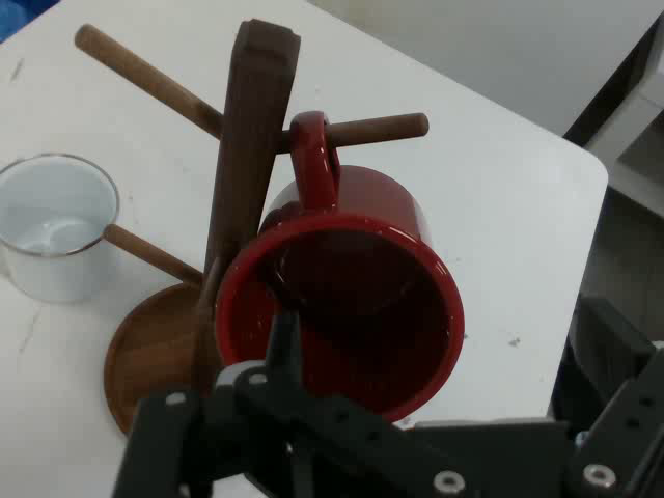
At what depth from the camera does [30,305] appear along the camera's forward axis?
1.513ft

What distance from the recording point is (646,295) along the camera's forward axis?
1.394m

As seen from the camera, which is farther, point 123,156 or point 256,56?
point 123,156

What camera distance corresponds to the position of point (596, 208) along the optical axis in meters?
0.696

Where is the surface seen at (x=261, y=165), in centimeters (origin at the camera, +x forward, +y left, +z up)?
(28.8, 3.2, 3.8)

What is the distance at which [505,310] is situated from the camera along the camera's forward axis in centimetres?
58.6

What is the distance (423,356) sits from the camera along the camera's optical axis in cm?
29.6

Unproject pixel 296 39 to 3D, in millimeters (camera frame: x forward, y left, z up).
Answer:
(247, 14, 82)

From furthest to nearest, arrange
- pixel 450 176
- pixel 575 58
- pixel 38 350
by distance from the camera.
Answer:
pixel 575 58
pixel 450 176
pixel 38 350

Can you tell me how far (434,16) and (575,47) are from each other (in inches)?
9.20

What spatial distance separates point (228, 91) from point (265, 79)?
1.8 centimetres

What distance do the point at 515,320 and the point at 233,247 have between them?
34.1 cm

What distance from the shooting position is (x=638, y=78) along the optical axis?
1.275m

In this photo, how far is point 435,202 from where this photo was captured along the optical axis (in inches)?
25.15

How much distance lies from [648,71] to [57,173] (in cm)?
98.9

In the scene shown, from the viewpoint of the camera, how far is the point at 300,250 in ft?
1.070

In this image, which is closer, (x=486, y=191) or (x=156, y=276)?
(x=156, y=276)

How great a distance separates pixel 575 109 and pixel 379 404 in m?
0.991

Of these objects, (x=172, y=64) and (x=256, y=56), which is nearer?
(x=256, y=56)

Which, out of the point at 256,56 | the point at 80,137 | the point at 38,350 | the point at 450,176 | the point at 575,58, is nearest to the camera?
the point at 256,56

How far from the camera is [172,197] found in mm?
558

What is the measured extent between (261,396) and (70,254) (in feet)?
1.024

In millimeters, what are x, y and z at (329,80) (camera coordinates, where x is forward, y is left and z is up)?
(696, 3, 186)
